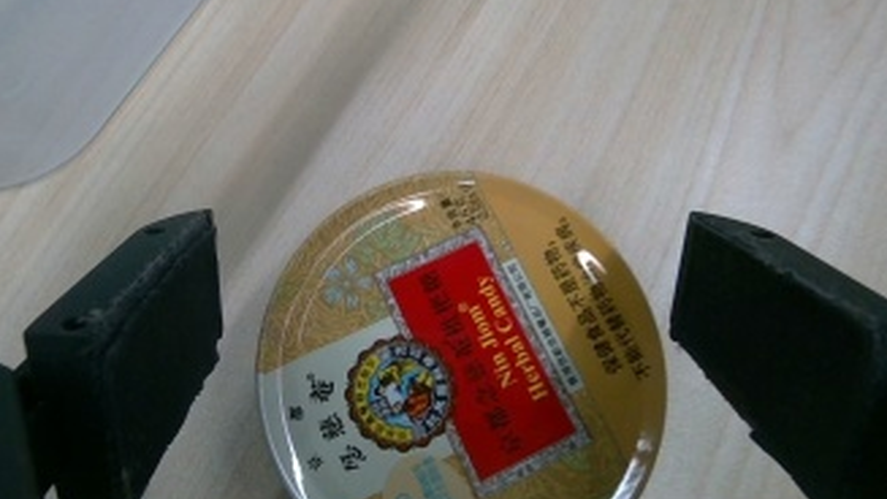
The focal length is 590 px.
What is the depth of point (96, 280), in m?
0.071
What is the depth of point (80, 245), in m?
0.129
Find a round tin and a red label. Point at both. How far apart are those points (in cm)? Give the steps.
Round tin: pixel (462, 381), depth ≈ 9.9 cm
Red label: pixel (508, 416), depth ≈ 9.7 cm
Gap across the image ≈ 0.9 cm
Depth gap = 9.9 − 9.7 = 0.2 cm
Distance = √(gap across the image² + depth gap²) = √(0.9² + 0.2²) = 0.9 cm
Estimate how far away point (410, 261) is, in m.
0.105
